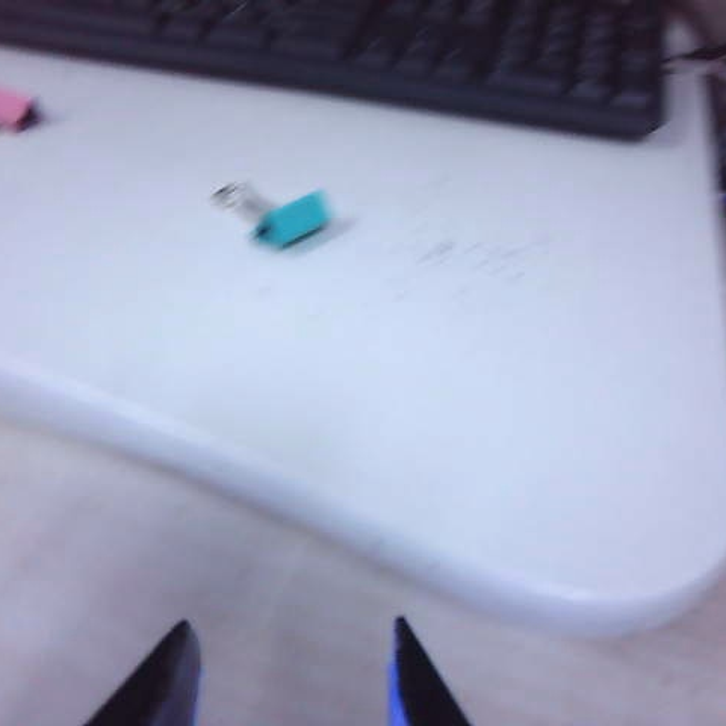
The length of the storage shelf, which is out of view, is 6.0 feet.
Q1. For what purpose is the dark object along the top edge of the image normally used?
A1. It is normally used for typing text and commands into a computer.

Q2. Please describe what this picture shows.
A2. A slightly blurred view of a white surface with rounded corners holding a teal binder clip, part of a pink object and a dark keyboard, with two dark gripper tips at the bottom edge.

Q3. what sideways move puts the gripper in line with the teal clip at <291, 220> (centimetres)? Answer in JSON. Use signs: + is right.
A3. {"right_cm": -2.0}

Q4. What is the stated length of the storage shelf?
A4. The stated length of the storage shelf is 6.0 feet.

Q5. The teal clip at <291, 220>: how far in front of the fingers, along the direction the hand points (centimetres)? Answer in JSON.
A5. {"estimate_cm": 16.9}

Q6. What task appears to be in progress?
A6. Possibly picking up small clips

